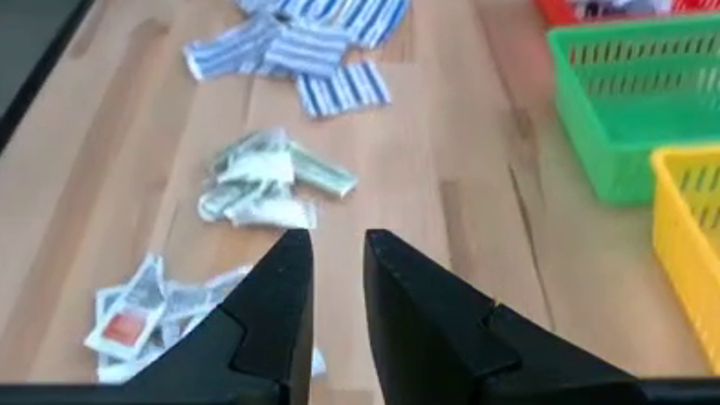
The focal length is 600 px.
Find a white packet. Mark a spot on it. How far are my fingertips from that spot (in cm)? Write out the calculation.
Where the fingertips would meet: at (352, 258), depth ≈ 10.9 cm
White packet: at (127, 325), depth ≈ 31.6 cm
Forward = object depth − fingertip depth = 31.6 − 10.9 = 20.7 cm
Right of the fingertips ≈ -9.9 cm
Down from the fingertips ≈ 7.1 cm
Total distance = √(forward² + right² + down²) = √(20.7² + (-9.9)² + 7.1²) = 24.0 cm
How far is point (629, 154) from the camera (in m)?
0.295
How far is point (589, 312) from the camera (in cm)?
29.3
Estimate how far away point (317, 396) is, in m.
0.281
